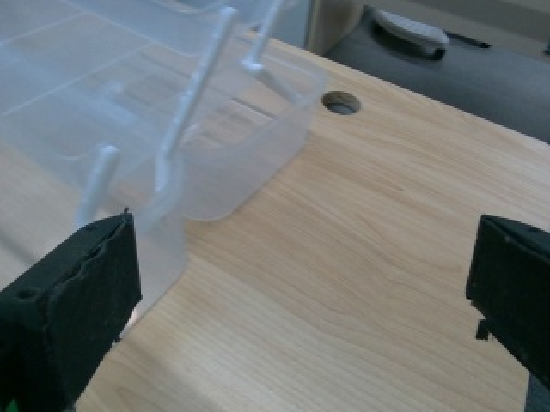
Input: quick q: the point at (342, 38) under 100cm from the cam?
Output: No.
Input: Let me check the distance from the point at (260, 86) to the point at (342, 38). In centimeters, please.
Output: 141.1cm.
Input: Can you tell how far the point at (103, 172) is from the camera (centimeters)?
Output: 18.3cm.
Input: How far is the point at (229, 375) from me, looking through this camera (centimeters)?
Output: 24.4cm.
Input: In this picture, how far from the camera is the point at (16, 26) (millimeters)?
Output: 508mm.
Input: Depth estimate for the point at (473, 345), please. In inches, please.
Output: 10.7in.
